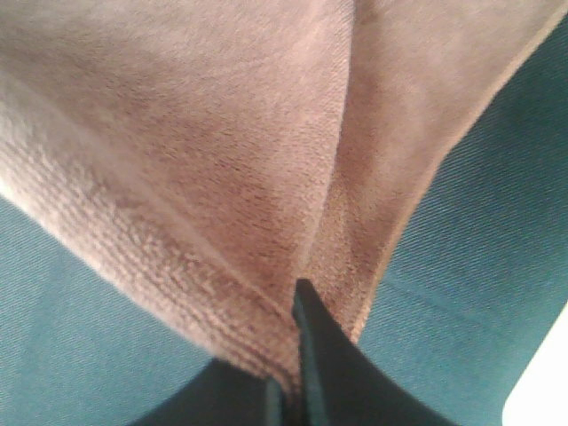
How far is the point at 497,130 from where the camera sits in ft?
0.834

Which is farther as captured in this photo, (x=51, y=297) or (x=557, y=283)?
(x=51, y=297)

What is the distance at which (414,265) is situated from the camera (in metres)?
0.274

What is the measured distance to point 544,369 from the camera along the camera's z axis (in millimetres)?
272

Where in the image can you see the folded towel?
(223, 160)

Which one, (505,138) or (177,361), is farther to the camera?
(177,361)

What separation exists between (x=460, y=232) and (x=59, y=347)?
289mm

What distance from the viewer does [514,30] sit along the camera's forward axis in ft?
0.801

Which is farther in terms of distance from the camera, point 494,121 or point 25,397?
point 25,397

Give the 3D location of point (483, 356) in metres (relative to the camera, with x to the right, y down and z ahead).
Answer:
(0.123, 0.098, 0.277)

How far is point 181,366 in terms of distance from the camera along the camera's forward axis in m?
0.313

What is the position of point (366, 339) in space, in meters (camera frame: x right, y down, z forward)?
(0.053, 0.092, 0.288)

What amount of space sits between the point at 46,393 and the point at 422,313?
281 millimetres

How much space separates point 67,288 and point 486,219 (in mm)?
283

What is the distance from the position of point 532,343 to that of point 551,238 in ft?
0.217

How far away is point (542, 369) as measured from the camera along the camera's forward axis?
27.2 cm

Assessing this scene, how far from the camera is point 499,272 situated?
267 mm

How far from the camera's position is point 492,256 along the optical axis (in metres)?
0.266
